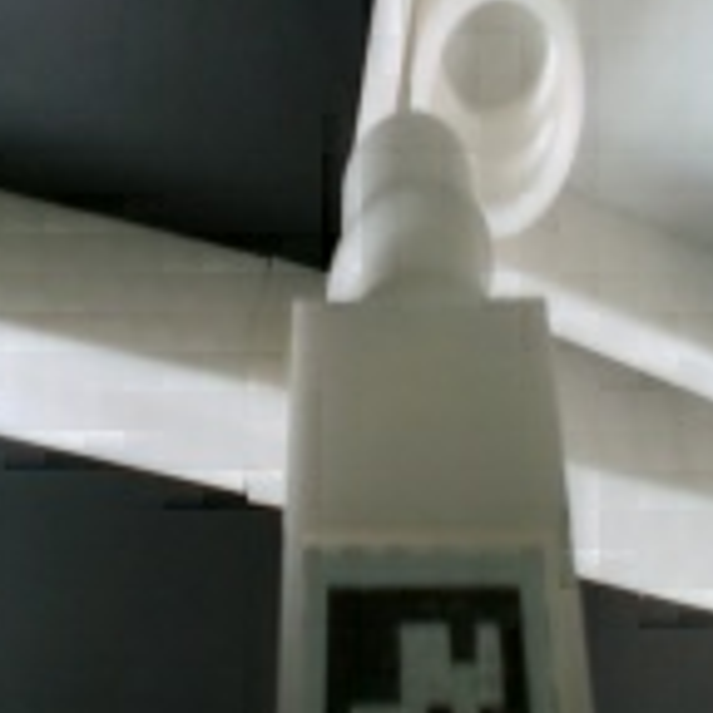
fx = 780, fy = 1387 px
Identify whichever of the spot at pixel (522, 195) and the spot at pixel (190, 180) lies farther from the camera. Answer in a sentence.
Comparing how far the spot at pixel (522, 195) and the spot at pixel (190, 180) are from the camera, the farther is the spot at pixel (190, 180).
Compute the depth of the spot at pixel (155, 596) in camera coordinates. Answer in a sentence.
From the viewpoint of this photo, the spot at pixel (155, 596) is 257mm away.
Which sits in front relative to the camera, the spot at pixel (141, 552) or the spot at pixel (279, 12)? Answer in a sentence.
Of the spot at pixel (141, 552) and the spot at pixel (279, 12), the one in front from the camera's view is the spot at pixel (279, 12).
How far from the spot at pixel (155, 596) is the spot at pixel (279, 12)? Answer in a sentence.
The spot at pixel (279, 12) and the spot at pixel (155, 596) are 126mm apart.
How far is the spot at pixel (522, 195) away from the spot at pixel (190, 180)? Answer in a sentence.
The real-world distance between the spot at pixel (522, 195) and the spot at pixel (190, 180) is approximately 86mm.
